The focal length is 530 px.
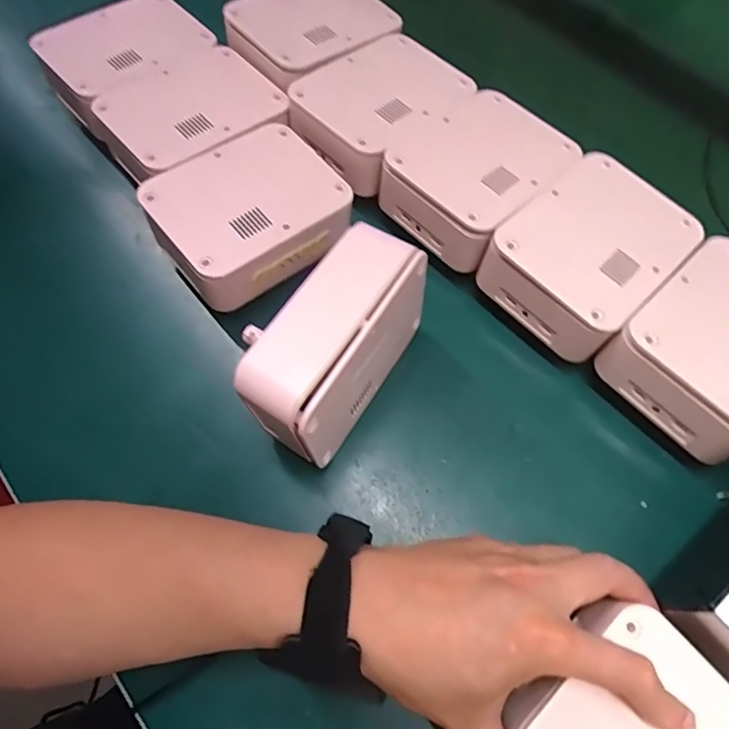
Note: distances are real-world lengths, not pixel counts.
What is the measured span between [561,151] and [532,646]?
326 millimetres

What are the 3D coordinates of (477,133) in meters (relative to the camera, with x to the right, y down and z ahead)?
(0.083, -0.170, 0.393)

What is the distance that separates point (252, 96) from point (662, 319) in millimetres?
338

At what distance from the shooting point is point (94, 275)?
1.655ft

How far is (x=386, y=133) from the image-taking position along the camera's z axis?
38.4cm

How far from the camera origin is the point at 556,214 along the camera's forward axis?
1.165ft

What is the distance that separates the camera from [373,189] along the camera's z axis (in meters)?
0.403

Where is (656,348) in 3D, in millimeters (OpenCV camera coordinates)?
(169, -9, 308)

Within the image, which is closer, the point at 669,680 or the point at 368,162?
the point at 669,680

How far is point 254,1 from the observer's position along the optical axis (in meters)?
0.432

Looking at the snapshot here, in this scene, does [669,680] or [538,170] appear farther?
[538,170]

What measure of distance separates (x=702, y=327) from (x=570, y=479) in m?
0.122

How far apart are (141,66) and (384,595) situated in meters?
0.436

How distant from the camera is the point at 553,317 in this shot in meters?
0.339

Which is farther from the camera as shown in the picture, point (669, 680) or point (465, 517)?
point (465, 517)

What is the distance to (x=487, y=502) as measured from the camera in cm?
34.5

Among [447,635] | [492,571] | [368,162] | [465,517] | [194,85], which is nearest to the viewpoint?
[447,635]

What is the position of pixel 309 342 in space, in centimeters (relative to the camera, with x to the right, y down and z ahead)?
(-3.3, -1.3, 31.7)

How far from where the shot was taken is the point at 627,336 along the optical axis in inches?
12.35

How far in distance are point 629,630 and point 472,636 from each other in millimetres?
87

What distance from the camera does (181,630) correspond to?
0.821ft

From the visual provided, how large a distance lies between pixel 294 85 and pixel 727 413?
36.5cm

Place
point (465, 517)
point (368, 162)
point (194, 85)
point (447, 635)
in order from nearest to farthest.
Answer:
point (447, 635)
point (465, 517)
point (368, 162)
point (194, 85)
